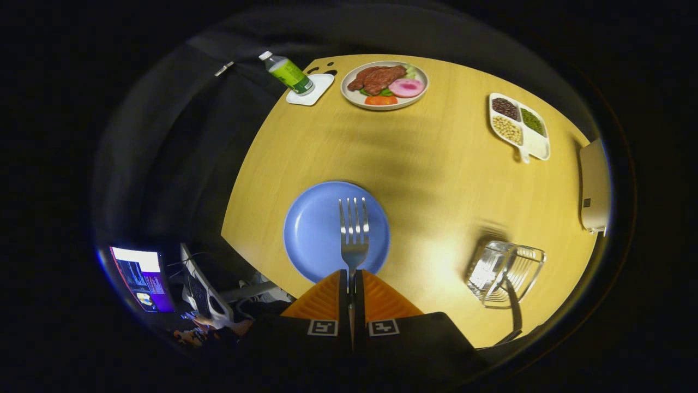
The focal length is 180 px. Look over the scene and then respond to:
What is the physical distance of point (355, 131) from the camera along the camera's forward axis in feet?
1.133

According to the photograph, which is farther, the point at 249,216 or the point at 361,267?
the point at 249,216

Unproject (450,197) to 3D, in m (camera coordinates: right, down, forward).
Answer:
(0.159, -0.012, 0.262)

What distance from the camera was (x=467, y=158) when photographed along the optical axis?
0.258m

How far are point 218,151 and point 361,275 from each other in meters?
0.875

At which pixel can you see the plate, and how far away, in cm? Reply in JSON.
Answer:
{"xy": [313, 229], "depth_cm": 32.7}

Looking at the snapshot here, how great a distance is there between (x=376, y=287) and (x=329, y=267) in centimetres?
21.6

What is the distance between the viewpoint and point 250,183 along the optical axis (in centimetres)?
43.0

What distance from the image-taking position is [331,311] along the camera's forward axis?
81 mm

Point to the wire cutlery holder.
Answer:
[504,273]

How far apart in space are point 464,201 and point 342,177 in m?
0.226

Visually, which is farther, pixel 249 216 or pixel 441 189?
pixel 249 216

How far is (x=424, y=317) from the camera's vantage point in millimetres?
64

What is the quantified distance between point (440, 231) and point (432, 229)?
0.044 feet

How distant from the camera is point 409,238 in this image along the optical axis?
276mm

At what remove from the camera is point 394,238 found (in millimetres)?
284

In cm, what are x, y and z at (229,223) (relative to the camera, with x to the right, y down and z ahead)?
(-36.4, 6.6, 43.9)

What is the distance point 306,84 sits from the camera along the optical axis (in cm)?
37.9

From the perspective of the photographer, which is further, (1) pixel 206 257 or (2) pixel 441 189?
(1) pixel 206 257
